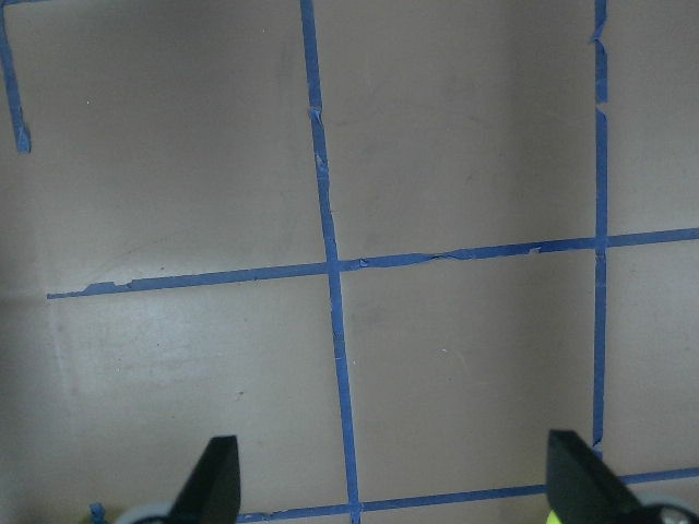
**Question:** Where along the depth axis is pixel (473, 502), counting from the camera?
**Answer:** About 49.3 centimeters

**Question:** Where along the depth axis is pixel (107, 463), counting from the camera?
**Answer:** About 47.1 centimeters

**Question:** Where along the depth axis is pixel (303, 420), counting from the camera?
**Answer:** About 47.0 centimeters

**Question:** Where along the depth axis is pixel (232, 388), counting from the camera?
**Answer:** About 46.1 centimeters

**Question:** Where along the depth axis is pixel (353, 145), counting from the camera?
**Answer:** About 42.3 centimeters

